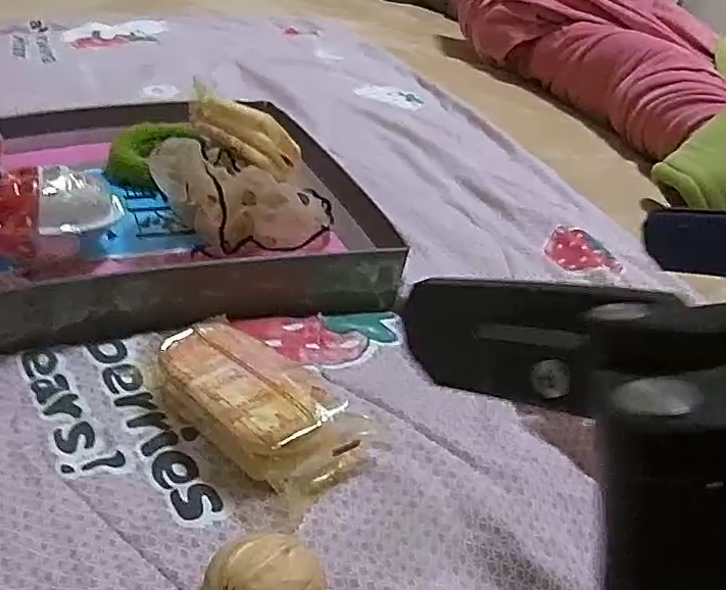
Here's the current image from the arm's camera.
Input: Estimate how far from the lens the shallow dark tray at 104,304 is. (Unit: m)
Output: 0.263 metres
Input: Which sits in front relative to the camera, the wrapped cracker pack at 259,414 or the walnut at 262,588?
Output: the walnut
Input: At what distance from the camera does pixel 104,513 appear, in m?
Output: 0.186 metres
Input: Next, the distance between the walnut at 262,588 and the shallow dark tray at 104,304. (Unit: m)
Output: 0.161 metres
